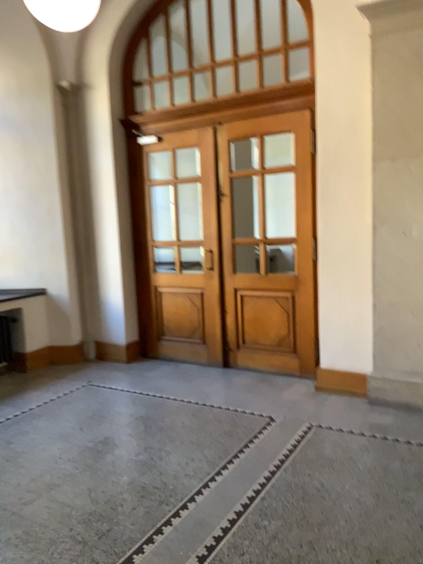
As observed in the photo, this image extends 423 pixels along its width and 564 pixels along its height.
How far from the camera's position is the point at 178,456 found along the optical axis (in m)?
3.23

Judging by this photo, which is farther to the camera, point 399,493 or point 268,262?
point 268,262

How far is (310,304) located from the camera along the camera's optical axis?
15.3ft

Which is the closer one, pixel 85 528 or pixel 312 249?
pixel 85 528

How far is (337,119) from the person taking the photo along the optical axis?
4070 millimetres

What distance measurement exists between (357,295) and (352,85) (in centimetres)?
178

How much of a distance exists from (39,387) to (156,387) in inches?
46.3

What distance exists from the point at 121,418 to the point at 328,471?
1.75m

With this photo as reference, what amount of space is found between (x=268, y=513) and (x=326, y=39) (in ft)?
12.1

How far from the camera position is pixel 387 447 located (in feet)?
10.6

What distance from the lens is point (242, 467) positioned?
3.06m

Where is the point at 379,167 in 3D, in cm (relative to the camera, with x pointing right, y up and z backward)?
(138, 89, -385)

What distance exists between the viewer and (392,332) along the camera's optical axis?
3939mm

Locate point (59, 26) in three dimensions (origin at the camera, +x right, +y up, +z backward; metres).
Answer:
(-1.00, 1.65, -3.13)

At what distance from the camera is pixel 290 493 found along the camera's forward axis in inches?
108

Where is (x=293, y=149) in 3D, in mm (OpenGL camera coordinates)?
(790, 1208, -4523)

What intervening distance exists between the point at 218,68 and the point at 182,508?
4.13m

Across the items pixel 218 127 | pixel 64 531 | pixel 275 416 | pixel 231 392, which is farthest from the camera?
pixel 218 127

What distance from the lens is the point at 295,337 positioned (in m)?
4.84

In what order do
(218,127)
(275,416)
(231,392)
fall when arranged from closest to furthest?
(275,416), (231,392), (218,127)

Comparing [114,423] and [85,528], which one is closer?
[85,528]

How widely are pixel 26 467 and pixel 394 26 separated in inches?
165

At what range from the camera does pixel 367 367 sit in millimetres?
4141
